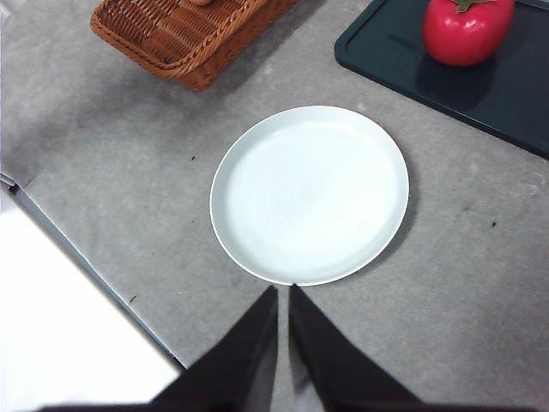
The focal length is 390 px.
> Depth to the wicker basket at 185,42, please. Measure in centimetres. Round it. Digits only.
50
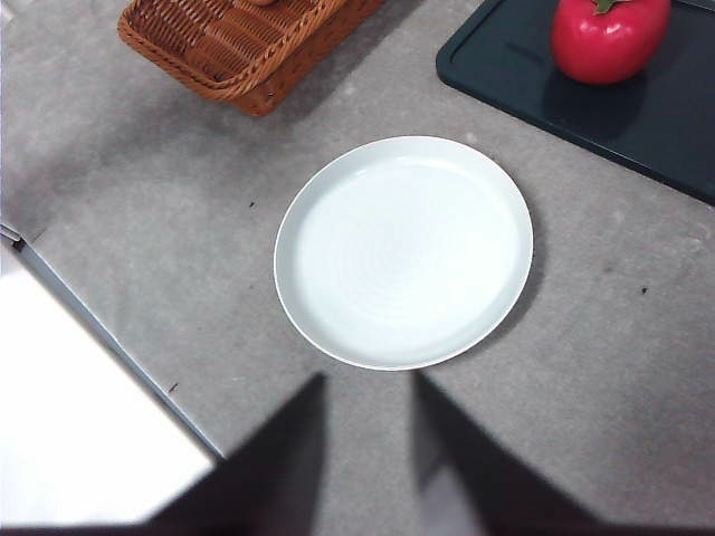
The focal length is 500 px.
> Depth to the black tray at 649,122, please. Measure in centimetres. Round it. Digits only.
37
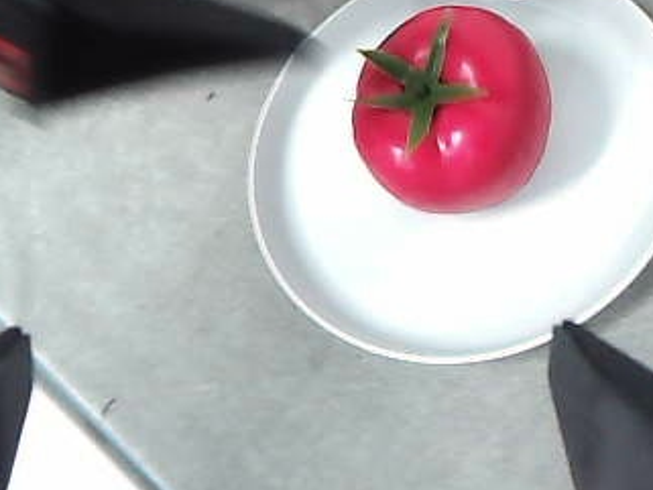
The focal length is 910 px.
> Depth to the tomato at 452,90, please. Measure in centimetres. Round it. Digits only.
34
